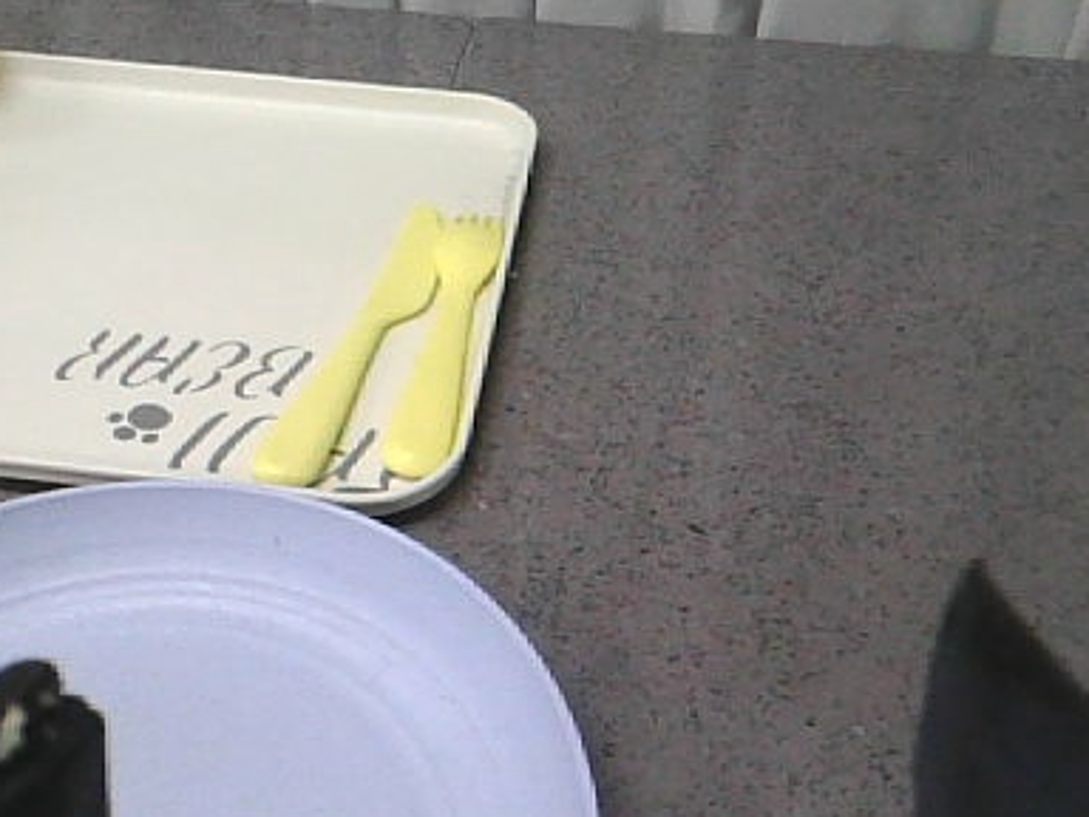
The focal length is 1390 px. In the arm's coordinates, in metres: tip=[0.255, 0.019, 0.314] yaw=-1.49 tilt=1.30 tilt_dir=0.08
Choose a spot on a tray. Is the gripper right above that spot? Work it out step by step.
Tray: at (75, 273)
Spot straight below the gripper: below the image
Offset right in the image ≈ -0.154 m
Offset up in the image ≈ 0.366 m
Image right, in the arm's axes = (cos(yaw), sin(yaw)) = (cos(-1.49), sin(-1.49)) = (0.081, -0.997)
Image up, in the arm's axes = (-sin(yaw), cos(yaw)) = (0.997, 0.081)
Move = offset right × image right + offset up × image up = -0.154 × (0.081, -0.997) + 0.366 × (0.997, 0.081) = (0.352, 0.183) m
Target = tip + move = (0.255, 0.019) + (0.352, 0.183) = (0.607, 0.202) m
Length of the move = √(0.352² + 0.183²) = 0.397 m
Lined up (within 0.02 m)? 0.397 ≥ 0.02, so no
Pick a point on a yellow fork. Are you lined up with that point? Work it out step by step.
Yellow fork: at (421, 429)
Spot straight below the gripper: below the image
Offset right in the image ≈ -0.023 m
Offset up in the image ≈ 0.275 m
Image right, in the arm's axes = (cos(yaw), sin(yaw)) = (cos(-1.49), sin(-1.49)) = (0.081, -0.997)
Image up, in the arm's axes = (-sin(yaw), cos(yaw)) = (0.997, 0.081)
Move = offset right × image right + offset up × image up = -0.023 × (0.081, -0.997) + 0.275 × (0.997, 0.081) = (0.272, 0.045) m
Target = tip + move = (0.255, 0.019) + (0.272, 0.045) = (0.527, 0.064) m
Length of the move = √(0.272² + 0.045²) = 0.276 m
Lined up (within 0.02 m)? 0.276 ≥ 0.02, so no
